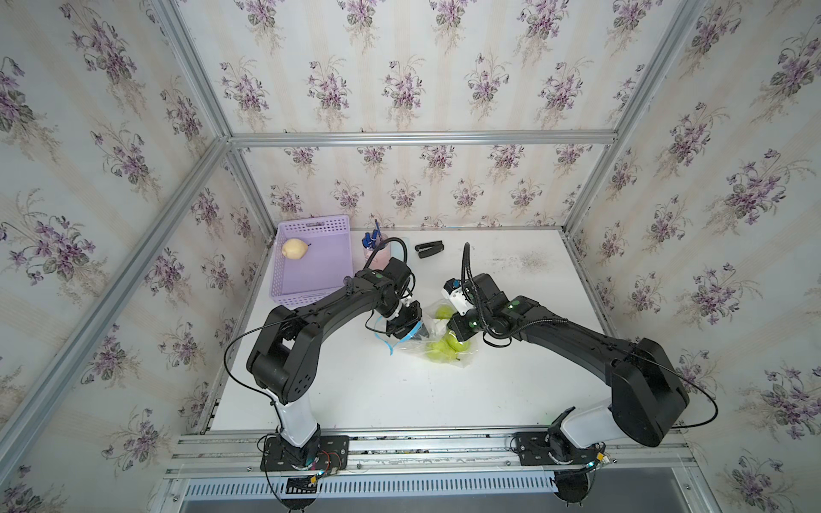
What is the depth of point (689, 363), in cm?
76.3
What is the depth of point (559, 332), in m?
0.538
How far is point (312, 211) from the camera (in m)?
1.206
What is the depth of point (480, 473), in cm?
72.0
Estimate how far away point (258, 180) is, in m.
1.082
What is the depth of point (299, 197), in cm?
115.3
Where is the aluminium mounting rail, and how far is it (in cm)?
(435, 466), 73.7 cm
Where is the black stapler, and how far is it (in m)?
(429, 248), 1.137 m
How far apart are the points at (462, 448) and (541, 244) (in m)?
0.778
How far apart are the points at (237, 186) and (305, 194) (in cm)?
21.7
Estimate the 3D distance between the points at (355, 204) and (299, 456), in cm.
82.0
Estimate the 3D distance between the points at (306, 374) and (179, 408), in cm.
54.7
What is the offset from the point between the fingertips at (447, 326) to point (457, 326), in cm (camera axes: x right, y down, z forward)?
1.2, -2.4, -10.5
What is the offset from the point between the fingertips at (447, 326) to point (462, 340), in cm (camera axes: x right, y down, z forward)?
2.3, 0.9, -11.0
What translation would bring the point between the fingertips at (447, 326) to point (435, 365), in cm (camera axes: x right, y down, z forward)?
-3.2, 10.9, 1.1
